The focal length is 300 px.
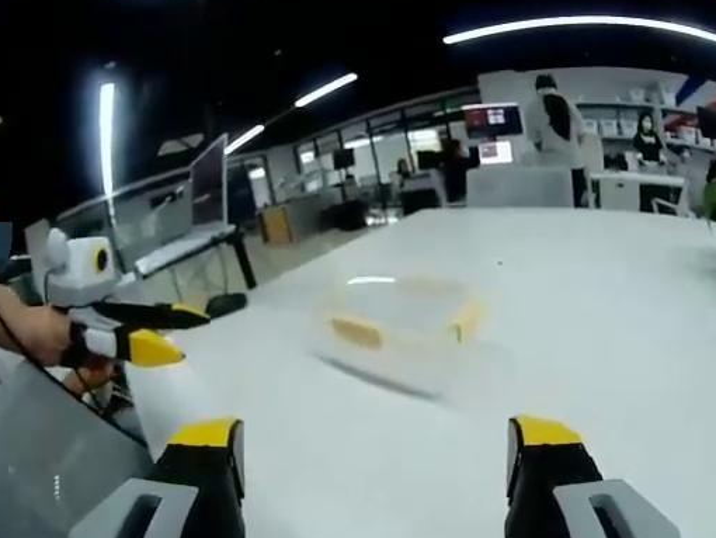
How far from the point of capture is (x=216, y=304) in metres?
0.56

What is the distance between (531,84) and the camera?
3839mm

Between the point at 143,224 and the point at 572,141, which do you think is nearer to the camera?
the point at 572,141

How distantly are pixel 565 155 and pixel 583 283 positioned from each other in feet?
6.77

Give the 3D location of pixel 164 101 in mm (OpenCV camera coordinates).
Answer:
(-2659, -2305, 2964)

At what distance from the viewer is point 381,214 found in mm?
5139

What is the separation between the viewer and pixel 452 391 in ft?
0.83

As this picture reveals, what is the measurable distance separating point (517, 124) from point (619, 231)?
265.6 centimetres

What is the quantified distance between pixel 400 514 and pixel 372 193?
5481mm

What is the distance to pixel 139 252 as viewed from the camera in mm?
4277

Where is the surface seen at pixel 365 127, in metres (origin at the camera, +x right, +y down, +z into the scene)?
(0.122, -2.702, 5.219)

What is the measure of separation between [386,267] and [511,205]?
69.8 cm

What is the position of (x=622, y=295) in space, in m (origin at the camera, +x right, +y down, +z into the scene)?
(0.382, 0.034, 0.303)

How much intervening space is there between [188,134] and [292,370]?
17.700ft

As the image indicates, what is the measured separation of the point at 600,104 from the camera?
120.19 inches

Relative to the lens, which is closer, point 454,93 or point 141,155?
point 141,155

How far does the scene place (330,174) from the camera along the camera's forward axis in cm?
549.4

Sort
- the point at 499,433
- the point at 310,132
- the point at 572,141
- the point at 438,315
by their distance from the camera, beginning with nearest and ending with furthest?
1. the point at 499,433
2. the point at 438,315
3. the point at 572,141
4. the point at 310,132

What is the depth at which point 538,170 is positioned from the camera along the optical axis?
935mm

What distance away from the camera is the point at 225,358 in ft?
1.29

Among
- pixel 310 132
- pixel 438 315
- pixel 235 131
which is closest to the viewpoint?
pixel 438 315

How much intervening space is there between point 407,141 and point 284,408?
18.226 ft

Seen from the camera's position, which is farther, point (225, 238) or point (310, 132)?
point (310, 132)
